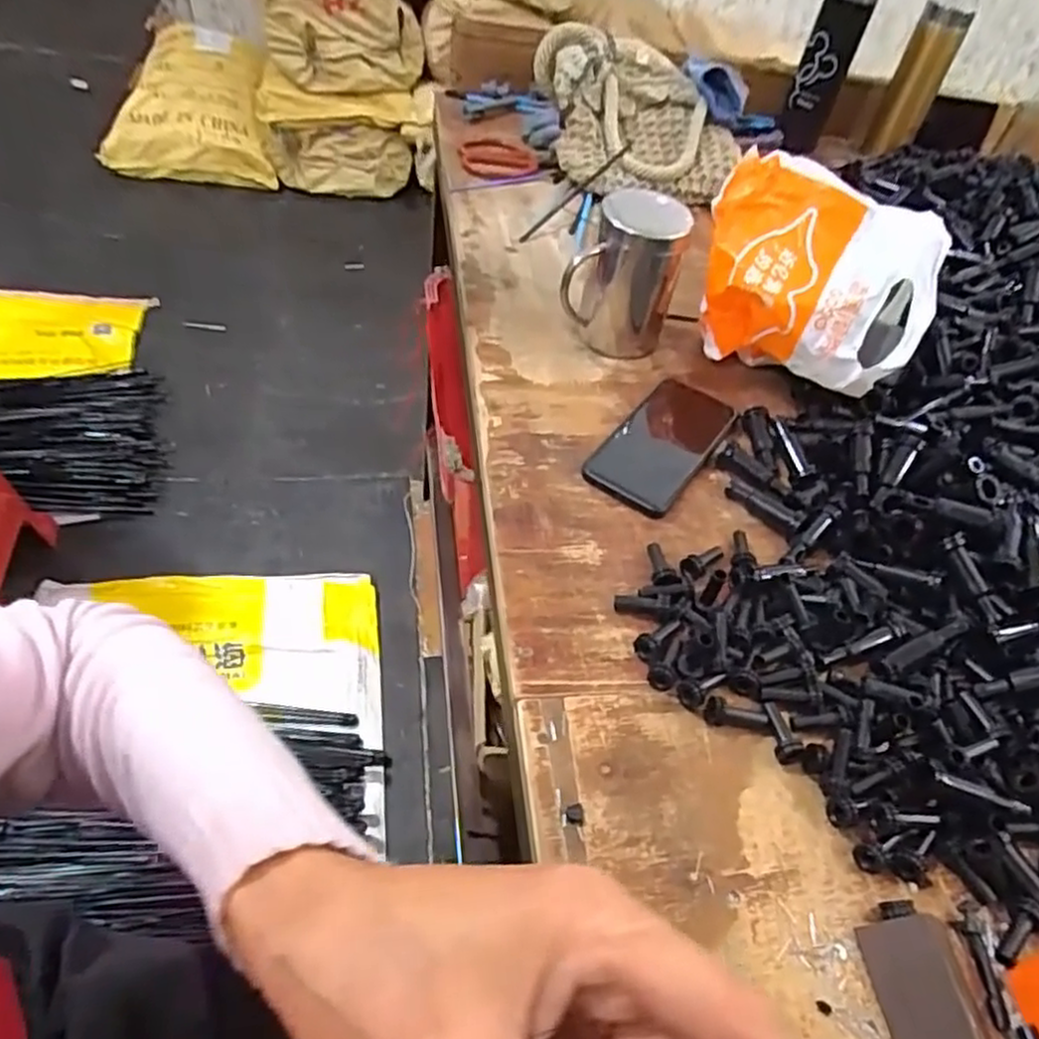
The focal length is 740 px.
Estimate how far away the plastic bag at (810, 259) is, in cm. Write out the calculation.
Edge pixels: (709, 245), (936, 307)
Physical size ≈ 20.4 cm
Size in the image = √((936 - 709)² + (307 - 245)²) = 235 px
Distance from the camera = focal length · physical size / size in the image = 740 · 20.4 / 235 = 64.2 cm
